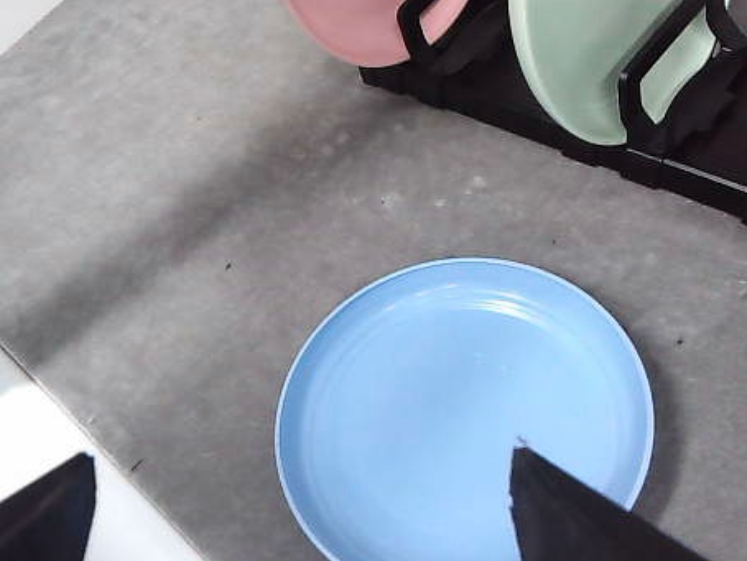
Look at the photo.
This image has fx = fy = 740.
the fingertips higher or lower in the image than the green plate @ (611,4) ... Lower.
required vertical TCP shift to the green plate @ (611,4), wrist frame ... 7.4 cm up.
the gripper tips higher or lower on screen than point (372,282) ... Lower.
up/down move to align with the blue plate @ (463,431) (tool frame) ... 14.6 cm down.
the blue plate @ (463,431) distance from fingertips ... 30.3 cm.
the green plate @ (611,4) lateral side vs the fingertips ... Right.
